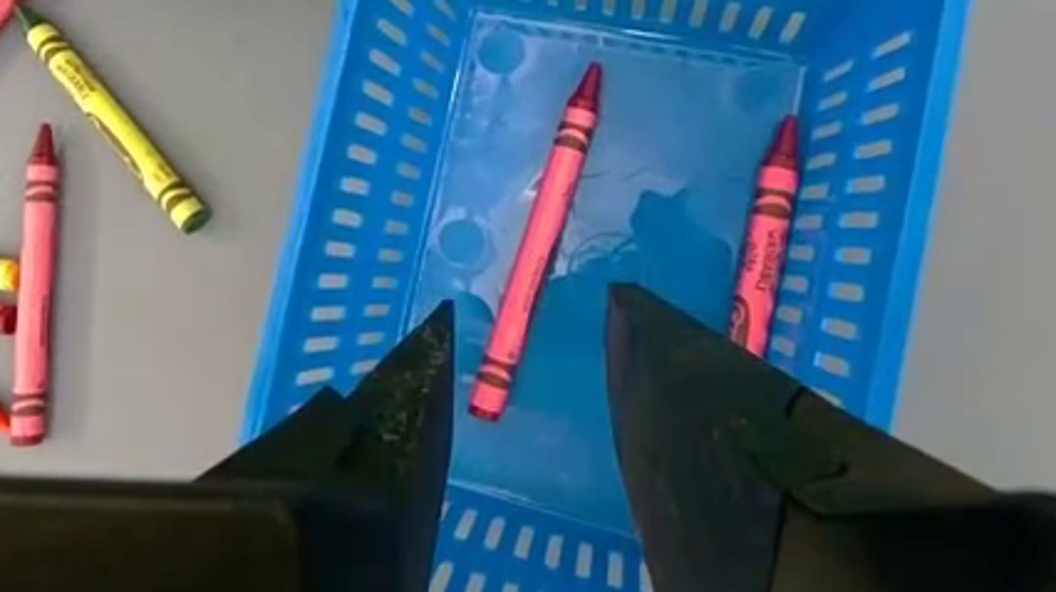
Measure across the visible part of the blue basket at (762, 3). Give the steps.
Real span ≈ 11.1 cm
Opposite edges: (302, 190), (911, 306)
Span in the image = √((911 - 302)² + (306 - 190)²) = 620 px
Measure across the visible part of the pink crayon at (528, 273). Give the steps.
Real span ≈ 9.1 cm
Opposite edges: (482, 418), (596, 64)
Span in the image = √((596 - 482)² + (418 - 64)²) = 372 px
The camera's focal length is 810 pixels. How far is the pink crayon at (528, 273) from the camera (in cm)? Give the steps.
Distance = focal length × real span / span in the image = 810 × 9.1 / 372 = 19.8 cm
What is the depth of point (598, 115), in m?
0.20
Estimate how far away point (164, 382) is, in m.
0.22
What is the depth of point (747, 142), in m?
0.19
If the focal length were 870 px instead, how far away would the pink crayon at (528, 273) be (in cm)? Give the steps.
Distance = focal length × real span / span in the image = 870 × 9.1 / 372 = 21.3 cm
